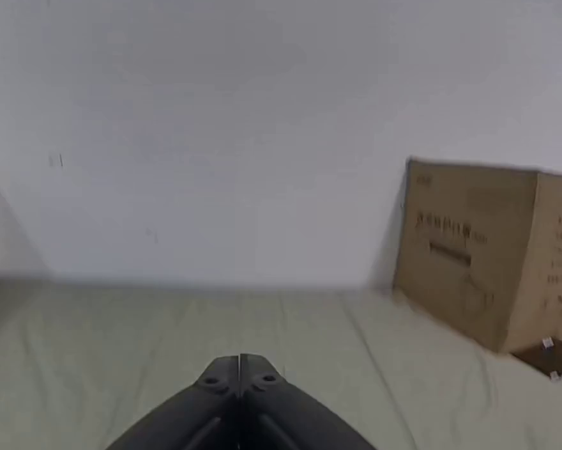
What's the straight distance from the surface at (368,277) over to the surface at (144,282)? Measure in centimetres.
Approximately 83.5 cm.

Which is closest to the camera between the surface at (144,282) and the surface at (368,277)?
The surface at (144,282).

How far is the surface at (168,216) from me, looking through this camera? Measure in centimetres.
Approximately 114.1 cm.

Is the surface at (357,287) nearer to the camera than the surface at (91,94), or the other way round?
The surface at (91,94).

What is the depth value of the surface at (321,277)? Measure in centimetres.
Approximately 133.1 cm.

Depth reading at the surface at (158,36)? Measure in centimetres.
Approximately 101.8 cm.

